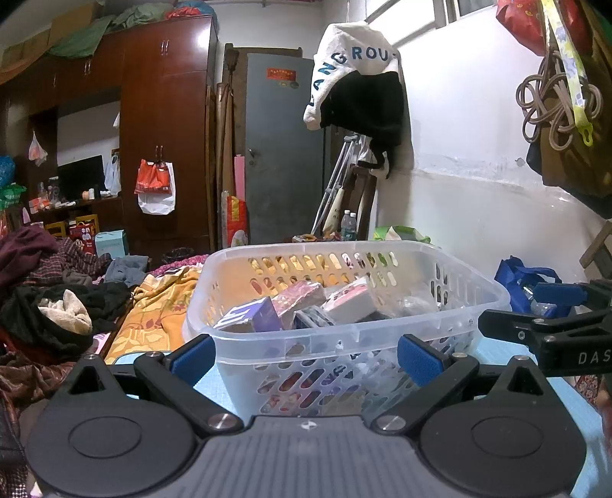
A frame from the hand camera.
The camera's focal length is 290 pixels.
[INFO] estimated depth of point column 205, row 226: 2.29 m.
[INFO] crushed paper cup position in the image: No crushed paper cup in this image.
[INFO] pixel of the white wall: column 477, row 214
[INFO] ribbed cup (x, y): Not in the image.
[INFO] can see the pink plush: No.
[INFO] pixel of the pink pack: column 301, row 295
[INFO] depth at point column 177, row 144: 1.98 m.
